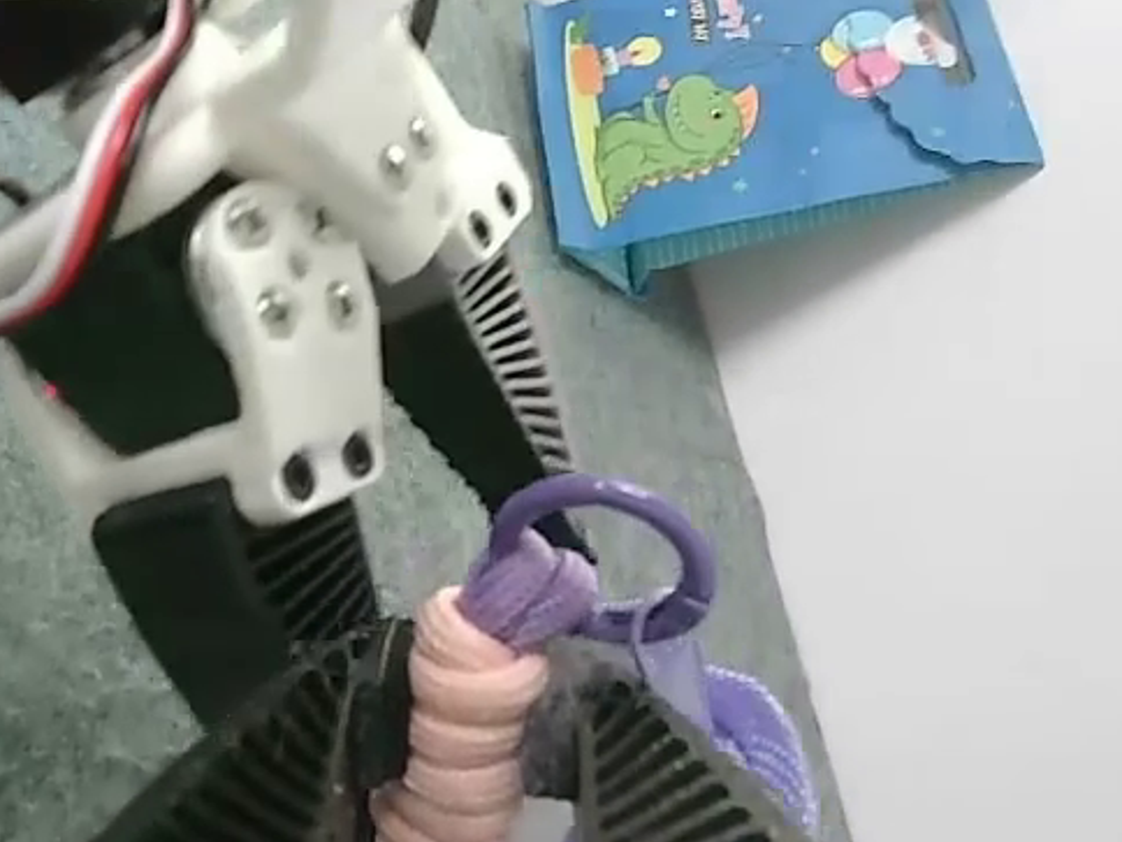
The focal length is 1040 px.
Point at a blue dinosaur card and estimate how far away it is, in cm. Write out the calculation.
Pixel: (747, 100)
Edges: (546, 161), (993, 20)
Size in the image = sqrt((993 - 546)**2 + (161 - 20)**2) = 469 px
Actual size ~ 26.8 cm
Depth = focal length * actual size / size in the image = 1040 * 26.8 / 469 = 59.4 cm
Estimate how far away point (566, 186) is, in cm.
61.2
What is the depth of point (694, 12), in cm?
64.8
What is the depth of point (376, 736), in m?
0.113
